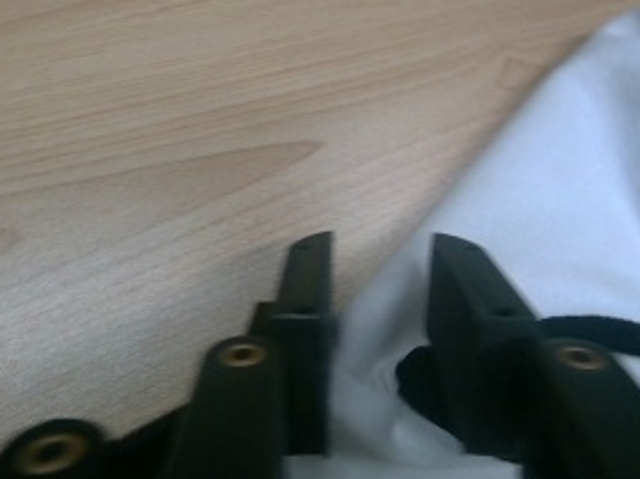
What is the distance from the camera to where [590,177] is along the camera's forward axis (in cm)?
11.9

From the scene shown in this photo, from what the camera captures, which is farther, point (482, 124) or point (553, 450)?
point (482, 124)

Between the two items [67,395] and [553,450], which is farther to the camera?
[67,395]

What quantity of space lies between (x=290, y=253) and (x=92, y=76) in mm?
71

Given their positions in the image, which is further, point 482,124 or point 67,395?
point 482,124

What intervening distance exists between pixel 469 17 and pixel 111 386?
0.150m

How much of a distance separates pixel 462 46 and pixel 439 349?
0.354ft

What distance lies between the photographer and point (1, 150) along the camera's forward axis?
11.3 centimetres

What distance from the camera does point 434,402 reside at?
0.287 ft

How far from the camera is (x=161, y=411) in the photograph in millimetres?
98

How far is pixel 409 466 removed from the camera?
0.273 ft

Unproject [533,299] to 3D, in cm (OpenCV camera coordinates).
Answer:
(4.3, 1.2, 10.0)

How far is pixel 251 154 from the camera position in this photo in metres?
0.125

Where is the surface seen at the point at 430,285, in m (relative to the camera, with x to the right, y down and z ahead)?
(0.021, 0.009, 0.094)

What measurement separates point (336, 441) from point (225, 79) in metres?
0.095

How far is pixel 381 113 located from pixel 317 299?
0.257ft

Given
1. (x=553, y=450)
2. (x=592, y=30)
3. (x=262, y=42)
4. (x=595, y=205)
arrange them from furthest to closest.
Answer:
(x=592, y=30)
(x=262, y=42)
(x=595, y=205)
(x=553, y=450)

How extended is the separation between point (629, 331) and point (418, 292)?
0.046m

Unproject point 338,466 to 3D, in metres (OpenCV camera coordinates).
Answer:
(0.003, 0.038, 0.083)

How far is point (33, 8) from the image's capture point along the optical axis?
13.0 cm

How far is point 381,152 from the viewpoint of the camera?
133 millimetres

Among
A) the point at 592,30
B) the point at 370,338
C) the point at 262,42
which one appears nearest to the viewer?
the point at 370,338

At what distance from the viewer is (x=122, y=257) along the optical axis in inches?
4.28
